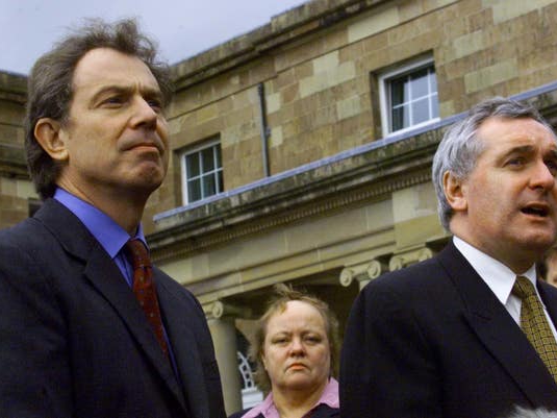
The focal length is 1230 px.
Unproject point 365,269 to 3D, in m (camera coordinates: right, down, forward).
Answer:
(1.17, 0.81, 16.50)

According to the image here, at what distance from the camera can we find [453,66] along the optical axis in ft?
61.1

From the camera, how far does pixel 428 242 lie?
15572 mm

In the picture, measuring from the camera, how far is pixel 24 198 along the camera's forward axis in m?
23.7

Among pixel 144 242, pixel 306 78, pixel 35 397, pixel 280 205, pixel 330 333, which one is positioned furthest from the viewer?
pixel 306 78

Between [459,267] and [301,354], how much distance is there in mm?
2273

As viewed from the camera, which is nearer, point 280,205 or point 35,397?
point 35,397

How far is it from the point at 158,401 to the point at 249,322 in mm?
18746

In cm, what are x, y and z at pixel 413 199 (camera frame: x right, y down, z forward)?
(175, -12, 1588)

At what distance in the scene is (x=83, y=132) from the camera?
378cm

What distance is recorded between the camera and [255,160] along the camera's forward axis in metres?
21.8

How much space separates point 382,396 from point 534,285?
76 centimetres

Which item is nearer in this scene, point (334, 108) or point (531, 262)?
point (531, 262)

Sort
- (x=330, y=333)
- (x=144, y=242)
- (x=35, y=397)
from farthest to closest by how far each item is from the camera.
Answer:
(x=330, y=333)
(x=144, y=242)
(x=35, y=397)

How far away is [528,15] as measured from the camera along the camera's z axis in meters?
17.6

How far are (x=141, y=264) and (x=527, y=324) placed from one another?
1312 millimetres

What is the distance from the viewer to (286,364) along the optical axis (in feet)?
20.7

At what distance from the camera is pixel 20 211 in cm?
2363

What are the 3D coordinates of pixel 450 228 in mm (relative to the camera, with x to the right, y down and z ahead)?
(618, 71, 4419)

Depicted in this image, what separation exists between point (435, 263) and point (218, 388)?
2.87ft

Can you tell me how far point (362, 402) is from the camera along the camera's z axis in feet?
12.9

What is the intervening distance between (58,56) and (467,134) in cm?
145
